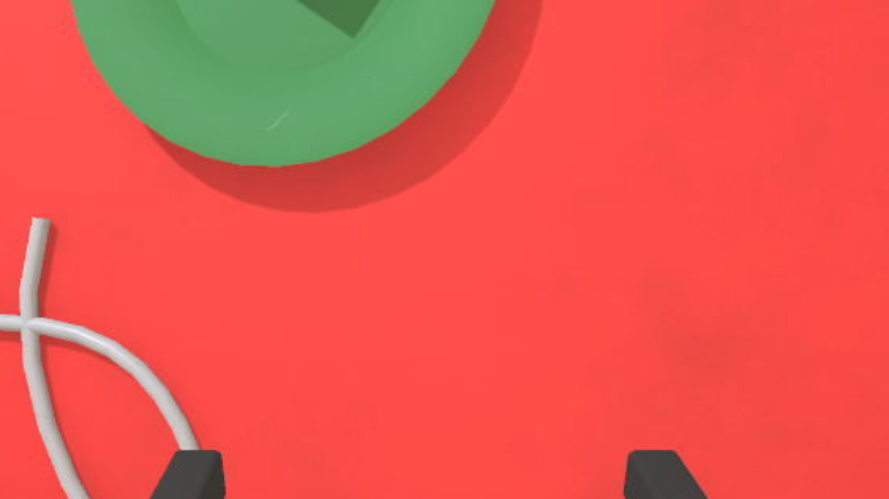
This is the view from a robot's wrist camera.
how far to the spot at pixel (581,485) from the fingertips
Roughly 11.7 cm.

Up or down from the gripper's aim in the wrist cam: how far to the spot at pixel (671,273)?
Offset is 0.1 cm up.

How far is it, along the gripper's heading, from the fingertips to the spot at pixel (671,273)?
The spot at pixel (671,273) is 10.1 cm ahead.

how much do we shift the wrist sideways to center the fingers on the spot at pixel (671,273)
That's 8.0 cm to the right.

